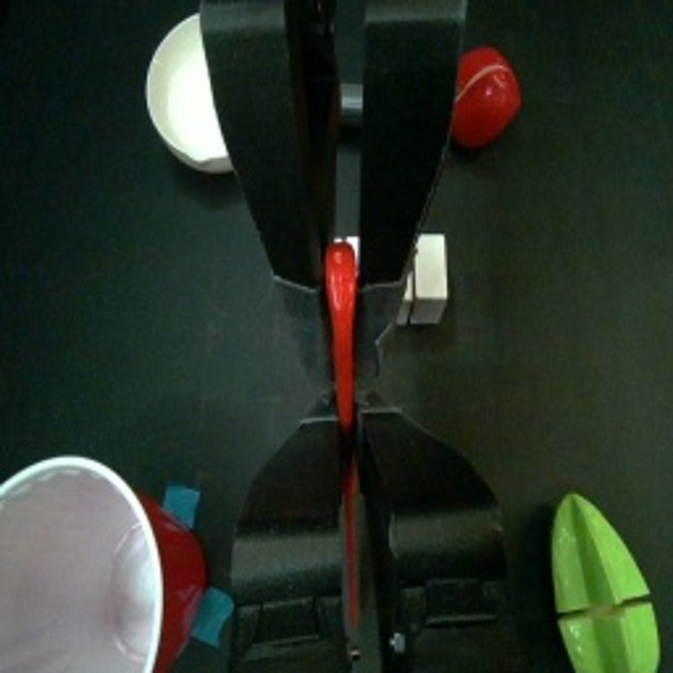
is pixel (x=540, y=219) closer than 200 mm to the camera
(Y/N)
N
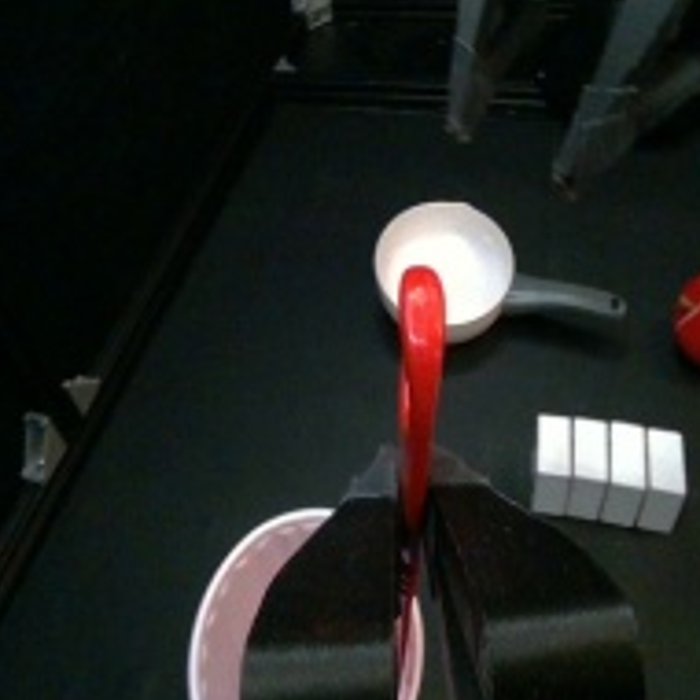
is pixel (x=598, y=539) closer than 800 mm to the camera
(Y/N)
Y
